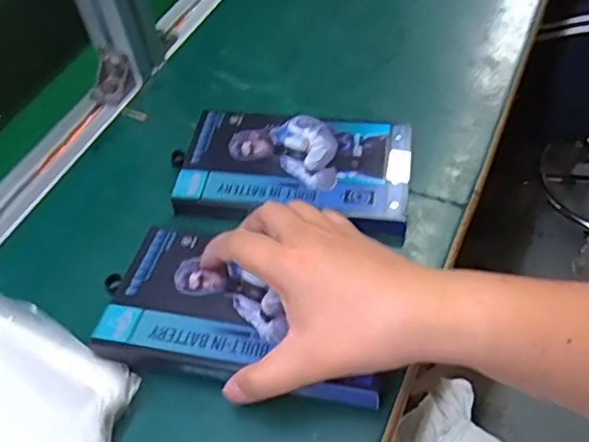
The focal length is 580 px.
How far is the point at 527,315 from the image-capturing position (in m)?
0.282

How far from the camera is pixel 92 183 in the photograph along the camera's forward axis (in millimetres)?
450

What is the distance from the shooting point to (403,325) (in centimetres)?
28.0

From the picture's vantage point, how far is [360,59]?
533 mm

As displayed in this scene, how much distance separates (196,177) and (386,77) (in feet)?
0.668

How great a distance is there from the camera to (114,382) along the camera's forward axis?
1.073 ft

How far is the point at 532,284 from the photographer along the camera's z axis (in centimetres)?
29.9

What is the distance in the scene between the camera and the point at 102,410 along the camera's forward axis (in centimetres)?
31.8

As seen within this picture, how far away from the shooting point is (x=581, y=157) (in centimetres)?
134.4

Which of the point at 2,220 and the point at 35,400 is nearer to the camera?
the point at 35,400

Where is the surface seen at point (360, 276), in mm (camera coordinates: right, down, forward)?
(33, 28, 292)

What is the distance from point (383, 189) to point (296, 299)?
139 mm

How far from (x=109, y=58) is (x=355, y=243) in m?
0.303

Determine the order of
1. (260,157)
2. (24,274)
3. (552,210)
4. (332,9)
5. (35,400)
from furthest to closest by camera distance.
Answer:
(552,210)
(332,9)
(260,157)
(24,274)
(35,400)

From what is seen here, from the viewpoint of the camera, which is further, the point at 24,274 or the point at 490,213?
the point at 490,213

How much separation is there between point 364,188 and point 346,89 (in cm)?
13.4

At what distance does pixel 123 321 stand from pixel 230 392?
0.252ft

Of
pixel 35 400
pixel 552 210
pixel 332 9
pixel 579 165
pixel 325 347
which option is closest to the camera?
pixel 325 347

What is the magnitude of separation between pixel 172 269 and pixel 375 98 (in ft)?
0.784

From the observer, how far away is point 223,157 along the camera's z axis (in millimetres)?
433

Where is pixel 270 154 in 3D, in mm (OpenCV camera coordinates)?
(-17, -49, 431)

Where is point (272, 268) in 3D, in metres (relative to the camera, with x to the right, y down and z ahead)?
(-0.011, 0.025, 0.303)

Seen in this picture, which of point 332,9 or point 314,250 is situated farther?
point 332,9
